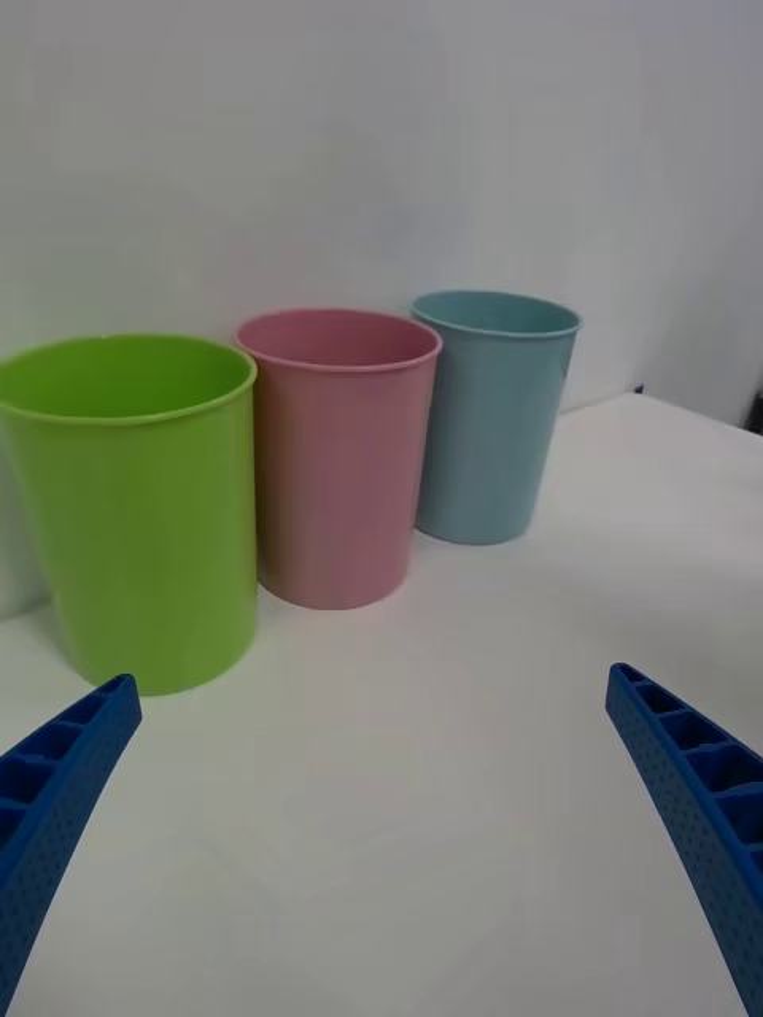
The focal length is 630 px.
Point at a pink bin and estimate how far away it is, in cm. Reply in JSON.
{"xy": [337, 463], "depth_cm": 47.3}
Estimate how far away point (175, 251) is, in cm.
47.9
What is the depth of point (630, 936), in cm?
33.3
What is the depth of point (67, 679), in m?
0.471
